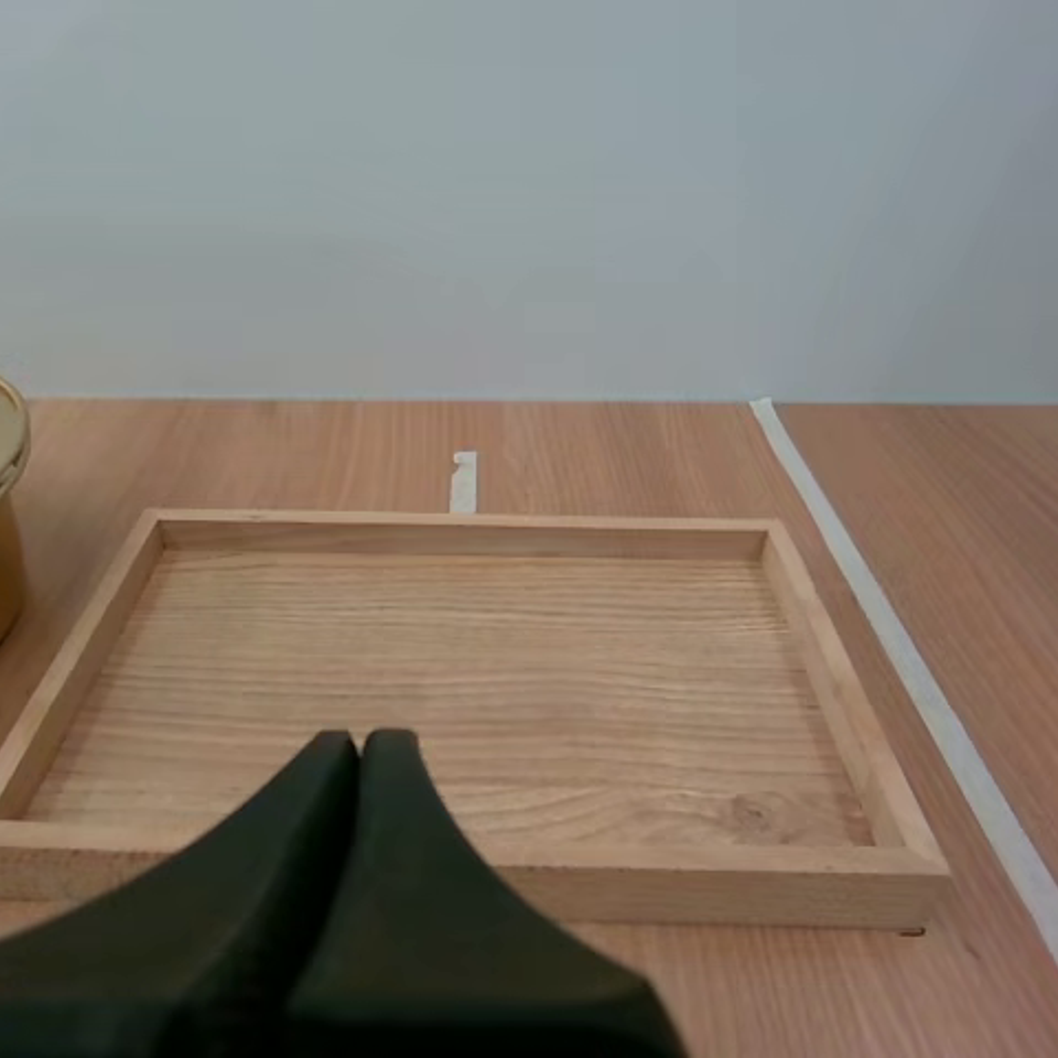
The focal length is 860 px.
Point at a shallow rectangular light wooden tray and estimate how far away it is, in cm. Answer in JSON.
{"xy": [633, 699], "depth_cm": 28.6}
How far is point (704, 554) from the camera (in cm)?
34.4
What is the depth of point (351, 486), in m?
0.410
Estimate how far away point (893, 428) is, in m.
0.451
